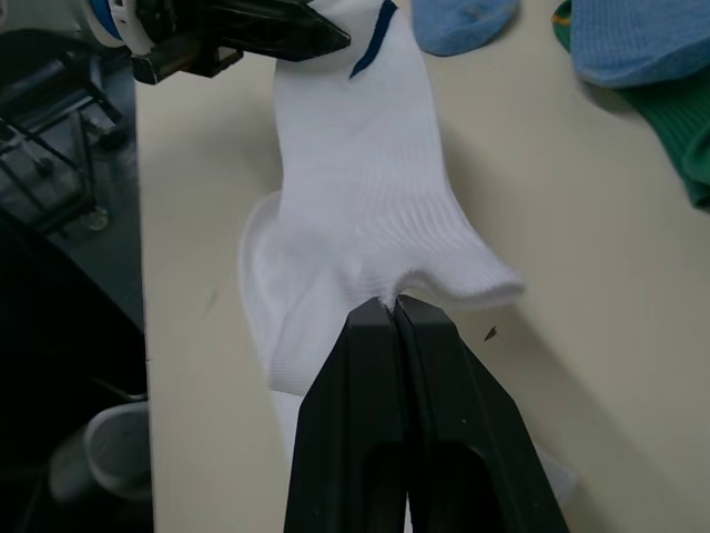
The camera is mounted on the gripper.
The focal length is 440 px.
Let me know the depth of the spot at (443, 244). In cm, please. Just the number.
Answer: 11.8
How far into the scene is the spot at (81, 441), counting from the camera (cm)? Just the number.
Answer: 34.2
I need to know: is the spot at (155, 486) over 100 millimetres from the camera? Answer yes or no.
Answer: yes
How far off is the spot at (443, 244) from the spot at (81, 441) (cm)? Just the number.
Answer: 36.0
